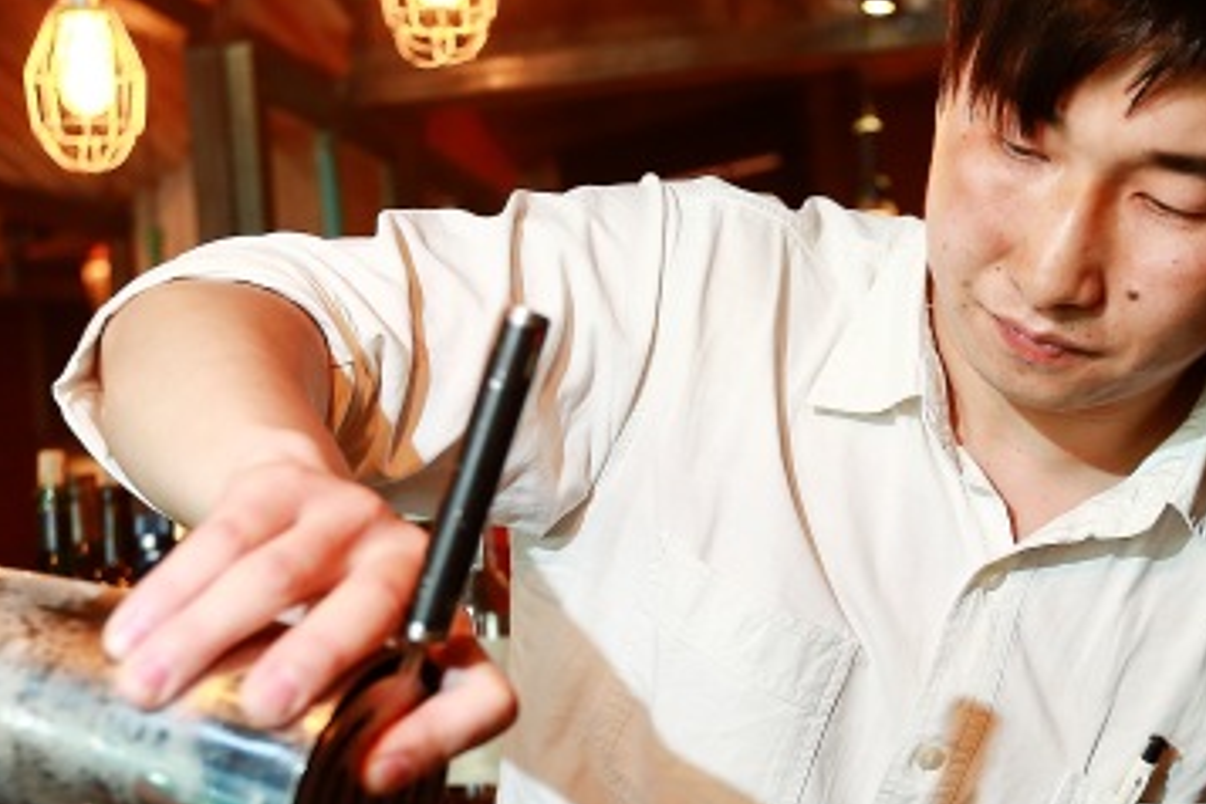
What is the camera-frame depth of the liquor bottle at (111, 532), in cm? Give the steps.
Edge pixels: (116, 483), (111, 583)
Physical size across the line of sight ≈ 13.3 cm
Size in the image = √((116 - 111)² + (583 - 483)²) = 100 px
Focal length ≈ 2190 px
Depth = focal length × physical size / size in the image = 2190 × 13.3 / 100 = 291.3 cm
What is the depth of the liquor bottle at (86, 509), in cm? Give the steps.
Edge pixels: (85, 455), (92, 579)
Physical size across the line of sight ≈ 16.9 cm
Size in the image = √((92 - 85)² + (579 - 455)²) = 124 px
Depth = focal length × physical size / size in the image = 2190 × 16.9 / 124 = 298.5 cm
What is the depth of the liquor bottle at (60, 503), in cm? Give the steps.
Edge pixels: (56, 448), (58, 573)
Physical size across the line of sight ≈ 16.0 cm
Size in the image = √((58 - 56)² + (573 - 448)²) = 125 px
Depth = focal length × physical size / size in the image = 2190 × 16.0 / 125 = 280.3 cm
